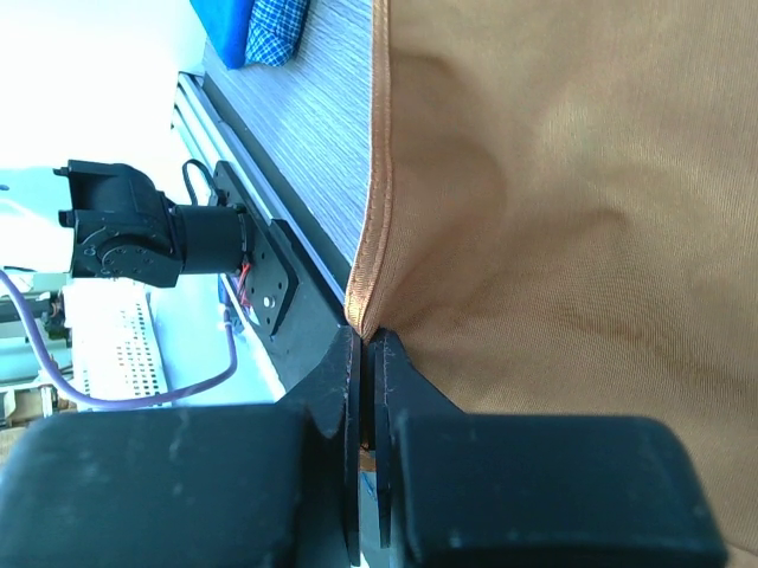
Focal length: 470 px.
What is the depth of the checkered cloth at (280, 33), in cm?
35.5
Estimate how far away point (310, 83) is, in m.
0.345
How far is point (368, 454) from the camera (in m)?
0.111
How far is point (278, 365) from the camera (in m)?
0.400
